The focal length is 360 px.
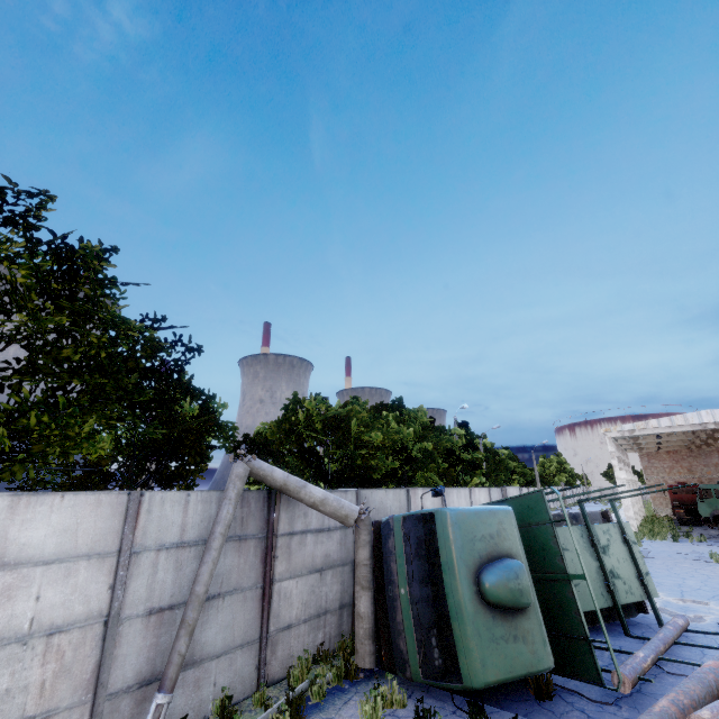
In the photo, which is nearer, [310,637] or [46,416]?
[46,416]

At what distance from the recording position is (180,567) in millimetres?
6449

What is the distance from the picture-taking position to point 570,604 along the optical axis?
22.9 feet

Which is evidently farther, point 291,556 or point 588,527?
point 588,527

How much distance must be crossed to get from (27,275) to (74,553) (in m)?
5.47

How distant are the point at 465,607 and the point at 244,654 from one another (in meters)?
4.38

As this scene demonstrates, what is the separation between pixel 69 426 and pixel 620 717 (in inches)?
462

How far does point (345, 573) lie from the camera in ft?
30.8

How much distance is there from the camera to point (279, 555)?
7.92 metres

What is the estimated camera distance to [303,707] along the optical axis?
6262 mm

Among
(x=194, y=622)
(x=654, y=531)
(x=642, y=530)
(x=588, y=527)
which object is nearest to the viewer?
(x=194, y=622)

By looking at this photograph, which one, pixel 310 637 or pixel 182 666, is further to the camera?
pixel 310 637

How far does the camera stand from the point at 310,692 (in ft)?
22.7

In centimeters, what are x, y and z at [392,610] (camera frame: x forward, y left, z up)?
(749, -69, -523)

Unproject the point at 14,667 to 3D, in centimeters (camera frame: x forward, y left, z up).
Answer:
(468, 450, -402)

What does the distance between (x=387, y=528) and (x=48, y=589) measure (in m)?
5.94

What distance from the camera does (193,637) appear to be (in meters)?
6.37

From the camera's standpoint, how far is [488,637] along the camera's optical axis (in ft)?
20.4

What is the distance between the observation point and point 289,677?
23.9ft

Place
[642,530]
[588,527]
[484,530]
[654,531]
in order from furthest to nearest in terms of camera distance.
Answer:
[642,530]
[654,531]
[588,527]
[484,530]

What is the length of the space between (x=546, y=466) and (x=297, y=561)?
8505 centimetres

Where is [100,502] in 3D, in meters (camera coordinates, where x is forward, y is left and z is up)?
(5.85, 4.21, -2.33)

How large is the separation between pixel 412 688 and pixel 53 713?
593 centimetres
